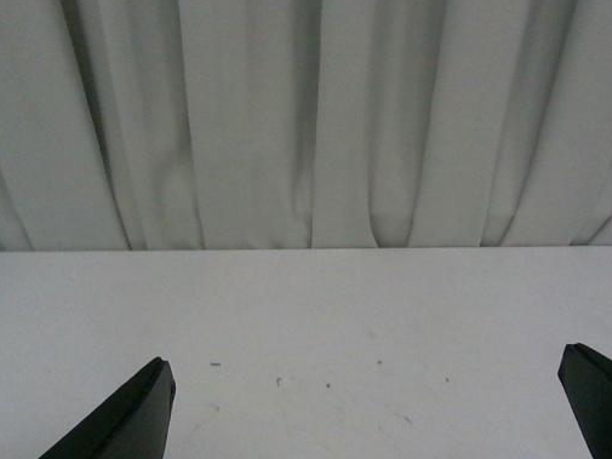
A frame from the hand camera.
distance from camera to the spot at column 493, row 56 ... 19.5 in
the spot at column 313, row 29 distance from the spot at column 113, row 136 ... 10.0 in
the spot at column 303, row 57 depth from viewpoint ... 20.4 in
